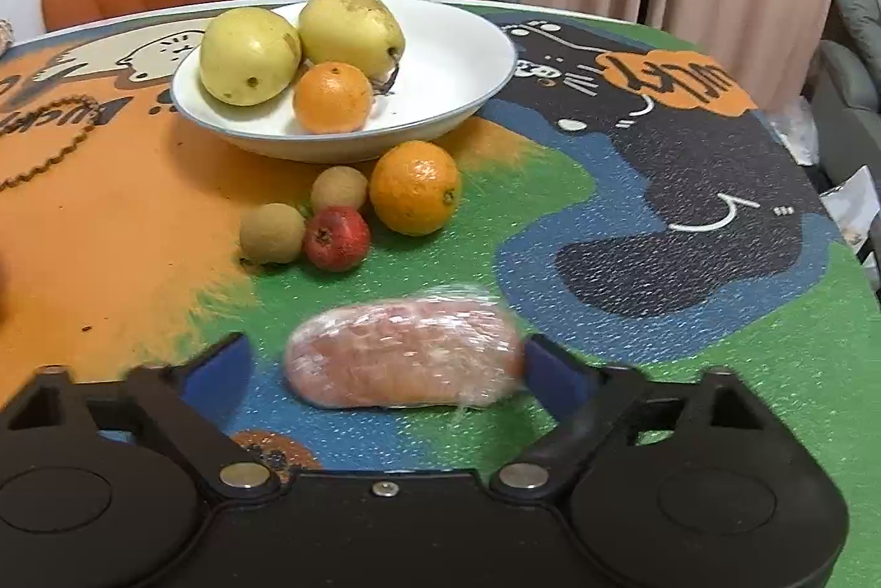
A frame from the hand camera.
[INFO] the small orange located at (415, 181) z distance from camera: 19 cm
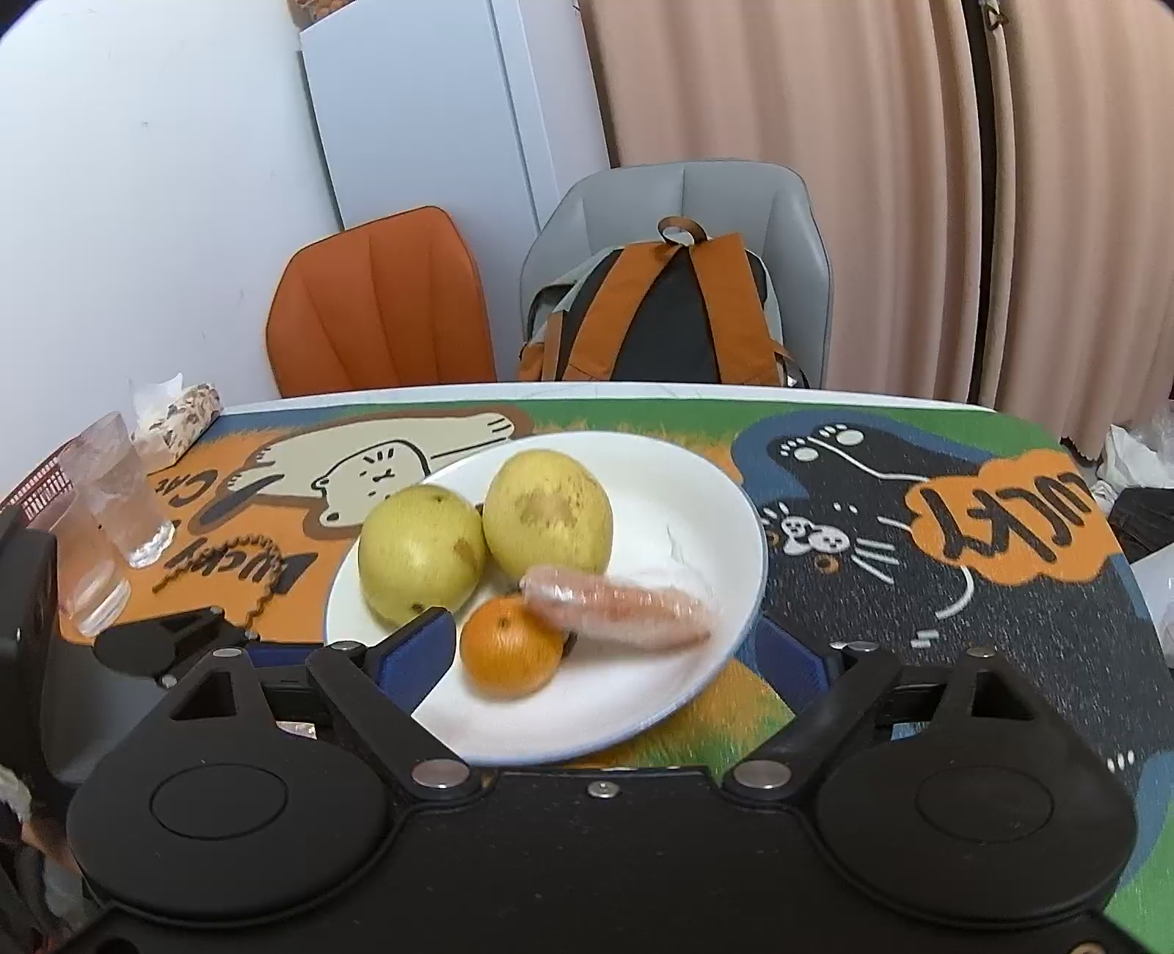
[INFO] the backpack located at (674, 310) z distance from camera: 65 cm
